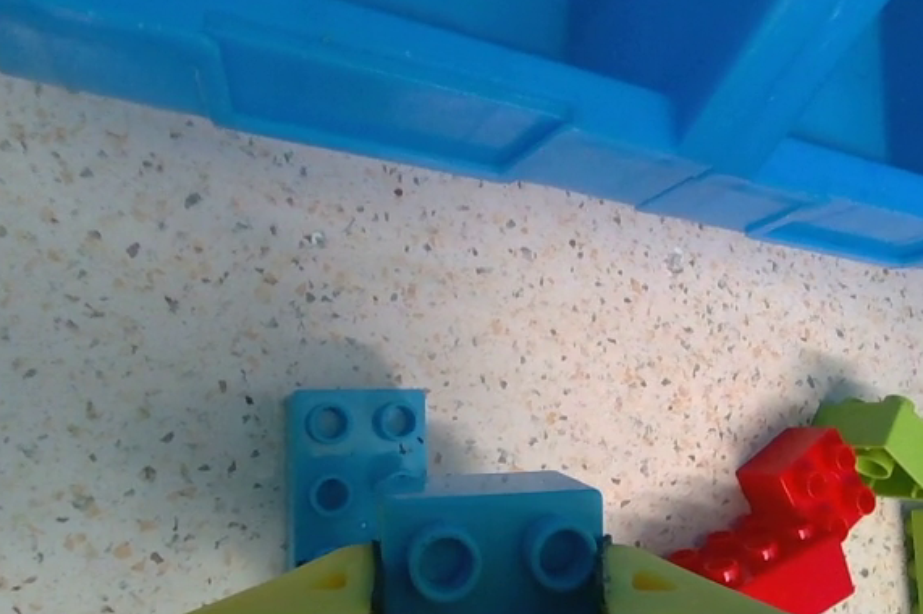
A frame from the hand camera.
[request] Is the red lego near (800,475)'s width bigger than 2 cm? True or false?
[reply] true
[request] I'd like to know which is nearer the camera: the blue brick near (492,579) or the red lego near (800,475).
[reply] the blue brick
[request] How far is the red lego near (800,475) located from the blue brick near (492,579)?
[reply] 15.5 cm
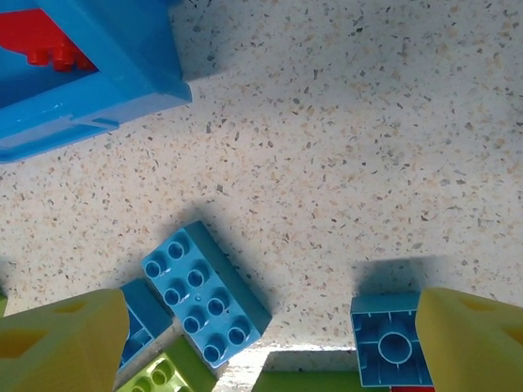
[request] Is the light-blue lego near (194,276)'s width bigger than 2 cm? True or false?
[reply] true
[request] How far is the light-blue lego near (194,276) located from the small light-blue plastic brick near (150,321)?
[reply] 3.8 cm
